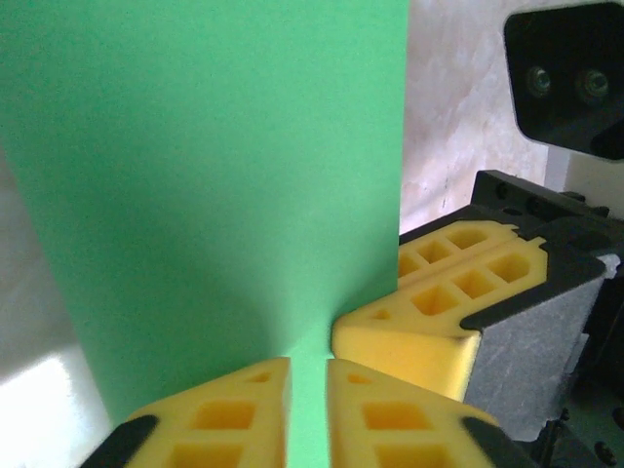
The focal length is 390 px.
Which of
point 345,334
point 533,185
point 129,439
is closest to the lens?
point 129,439

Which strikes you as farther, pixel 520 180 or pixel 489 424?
pixel 520 180

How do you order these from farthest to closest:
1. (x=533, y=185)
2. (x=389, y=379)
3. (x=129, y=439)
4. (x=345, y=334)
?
(x=533, y=185) > (x=345, y=334) > (x=389, y=379) > (x=129, y=439)

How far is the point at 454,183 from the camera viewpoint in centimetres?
27.2

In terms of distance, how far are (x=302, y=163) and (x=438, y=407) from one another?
2.13 inches

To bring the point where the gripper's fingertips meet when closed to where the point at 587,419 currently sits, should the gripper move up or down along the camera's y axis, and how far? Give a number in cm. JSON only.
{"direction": "down", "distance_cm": 2.2}

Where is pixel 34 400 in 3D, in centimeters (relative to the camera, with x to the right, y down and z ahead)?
(-6.7, 4.0, 9.4)

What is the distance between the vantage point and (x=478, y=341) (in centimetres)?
9.1

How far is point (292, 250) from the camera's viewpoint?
0.089 metres

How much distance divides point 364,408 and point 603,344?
3.44 inches

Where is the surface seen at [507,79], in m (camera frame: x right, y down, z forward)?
(0.169, -0.132, 0.317)

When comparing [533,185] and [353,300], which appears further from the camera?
[533,185]

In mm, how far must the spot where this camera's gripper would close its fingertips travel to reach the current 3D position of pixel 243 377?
21

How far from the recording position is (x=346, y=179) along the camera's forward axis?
0.298 feet

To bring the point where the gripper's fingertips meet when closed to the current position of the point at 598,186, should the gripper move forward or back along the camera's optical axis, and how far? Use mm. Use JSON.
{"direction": "forward", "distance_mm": 41}

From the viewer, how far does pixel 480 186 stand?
15.8 centimetres

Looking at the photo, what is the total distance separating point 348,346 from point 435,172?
0.173 m

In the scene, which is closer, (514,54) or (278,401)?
(278,401)

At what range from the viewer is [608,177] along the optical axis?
0.131 m

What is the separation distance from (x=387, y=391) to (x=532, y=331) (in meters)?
0.047

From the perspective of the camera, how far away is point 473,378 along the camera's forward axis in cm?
9.7

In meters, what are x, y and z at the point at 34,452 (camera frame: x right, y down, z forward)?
(-0.069, 0.055, 0.096)

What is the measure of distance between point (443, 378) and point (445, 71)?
196 mm

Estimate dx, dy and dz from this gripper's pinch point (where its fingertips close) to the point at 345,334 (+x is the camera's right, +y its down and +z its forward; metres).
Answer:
(0.010, -0.008, 0.009)

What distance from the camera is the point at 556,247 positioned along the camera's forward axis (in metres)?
0.107

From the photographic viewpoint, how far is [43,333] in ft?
0.304
